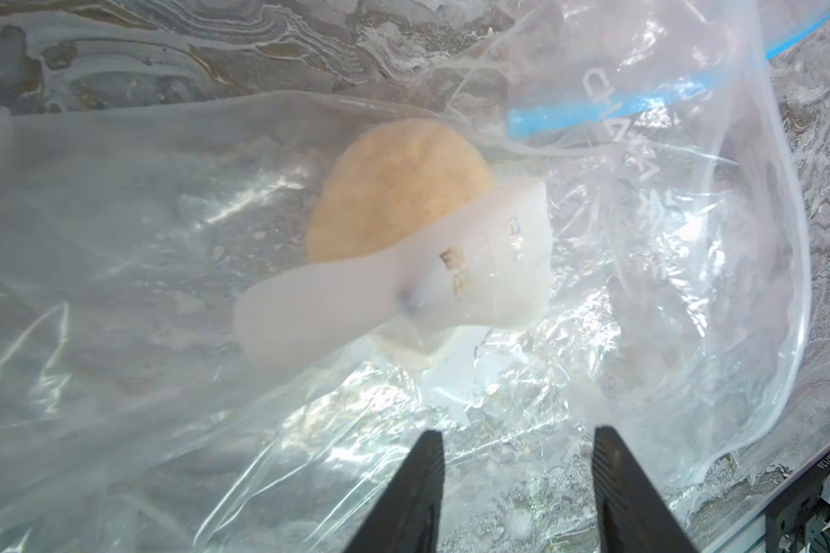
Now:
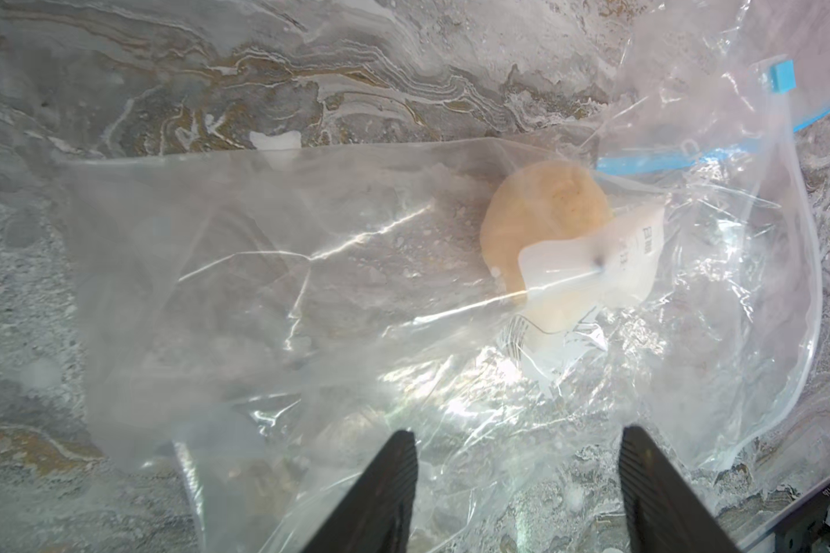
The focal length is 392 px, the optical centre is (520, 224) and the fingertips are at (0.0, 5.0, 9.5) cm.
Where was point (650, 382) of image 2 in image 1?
[605, 383]
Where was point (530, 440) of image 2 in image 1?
[453, 472]
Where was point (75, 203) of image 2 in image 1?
out of view
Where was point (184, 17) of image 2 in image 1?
out of view
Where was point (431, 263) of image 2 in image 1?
[273, 275]
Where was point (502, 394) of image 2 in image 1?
[405, 426]
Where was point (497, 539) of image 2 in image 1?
out of view
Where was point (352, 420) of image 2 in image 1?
[187, 492]
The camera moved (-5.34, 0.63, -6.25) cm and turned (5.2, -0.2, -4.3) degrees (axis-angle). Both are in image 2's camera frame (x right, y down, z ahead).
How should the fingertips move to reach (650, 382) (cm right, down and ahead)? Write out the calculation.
Same point in image 1: (605, 383)
Lens distortion: small
Corrected for the turn = (605, 383) rotated by (-5.2, 0.2, 4.3) degrees = (596, 433)
Shift in x = 596 − 650 = -54 px
Pixels from centre = 596 − 520 = 76 px
Depth = (focal length × move right − pixels from centre × move ahead) ÷ shift = (392 × (-5.34) − 76 × (-6.25)) ÷ (-54) = (-2093.28 − (-475)) ÷ (-54) = -1618.28 ÷ (-54) = 30.0 cm
Right of the camera ≈ 10.0 cm
Down from the camera ≈ 11.4 cm
From the fingertips = (right, down, depth) − fingertips = (10.0, 11.4, 30.0) − (0.0, 5.0, 9.5) = (10.0, 6.4, 20.5) cm
Would closing now pinch that exact spot? no
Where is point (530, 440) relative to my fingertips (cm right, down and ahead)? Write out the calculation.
Same point in image 1: (453, 472)
Lens distortion: small
Corrected for the turn = (453, 472) rotated by (-5.2, 0.2, 4.3) degrees = (429, 519)
Shift in x = 429 − 530 = -101 px
Pixels from centre = 429 − 520 = -91 px
Depth = (focal length × move right − pixels from centre × move ahead) ÷ shift = (392 × (-5.34) − (-91) × (-6.25)) ÷ (-101) = (-2093.28 − 568.75) ÷ (-101) = -2662.03 ÷ (-101) = 26.4 cm
Right of the camera ≈ 0.7 cm
Down from the camera ≈ 13.7 cm
From the fingertips = (right, down, depth) − fingertips = (0.7, 13.7, 26.4) − (0.0, 5.0, 9.5) = (0.7, 8.7, 16.9) cm
Would closing now pinch that exact spot? no
